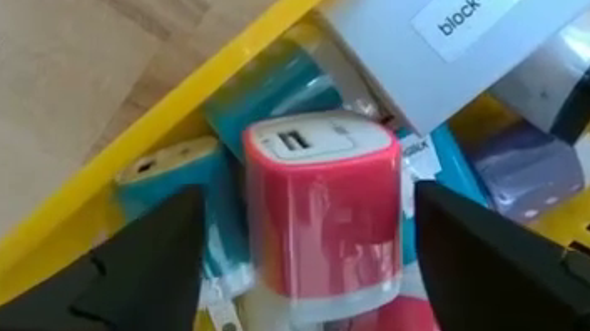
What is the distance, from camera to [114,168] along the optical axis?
11.0 cm

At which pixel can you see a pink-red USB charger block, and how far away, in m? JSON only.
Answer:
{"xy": [313, 208], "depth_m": 0.092}

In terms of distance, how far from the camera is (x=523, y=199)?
0.148 metres

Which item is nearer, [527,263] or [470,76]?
[527,263]

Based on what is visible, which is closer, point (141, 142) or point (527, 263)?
point (527, 263)

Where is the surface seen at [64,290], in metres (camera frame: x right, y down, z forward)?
(-0.028, 0.015, 0.066)

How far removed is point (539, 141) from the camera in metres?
0.145

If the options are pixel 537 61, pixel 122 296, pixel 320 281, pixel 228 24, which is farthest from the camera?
pixel 228 24

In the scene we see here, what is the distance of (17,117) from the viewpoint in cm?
13.8

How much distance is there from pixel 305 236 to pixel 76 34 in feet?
0.285

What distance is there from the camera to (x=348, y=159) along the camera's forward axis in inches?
3.62

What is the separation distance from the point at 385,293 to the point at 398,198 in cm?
1.9

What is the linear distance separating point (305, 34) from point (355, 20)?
1.1 cm

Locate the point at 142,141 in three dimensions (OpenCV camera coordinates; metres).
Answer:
(-0.031, -0.005, 0.108)

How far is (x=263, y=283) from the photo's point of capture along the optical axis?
4.19 inches

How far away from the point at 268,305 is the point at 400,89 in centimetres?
5.1

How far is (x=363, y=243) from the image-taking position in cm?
9.9

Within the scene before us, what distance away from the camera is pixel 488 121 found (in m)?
0.153
